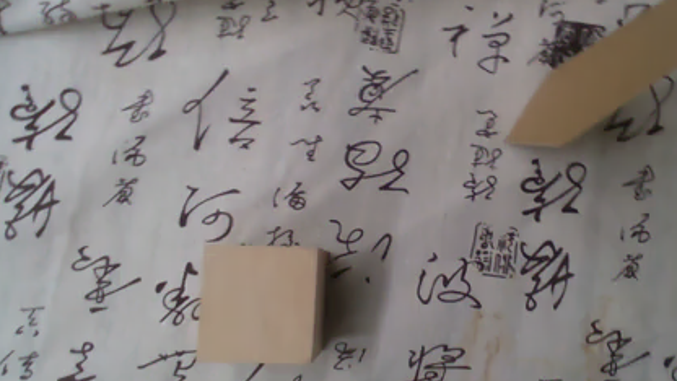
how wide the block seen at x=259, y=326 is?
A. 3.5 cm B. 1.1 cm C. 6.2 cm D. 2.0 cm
C.
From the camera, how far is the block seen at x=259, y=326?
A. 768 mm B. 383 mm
B.
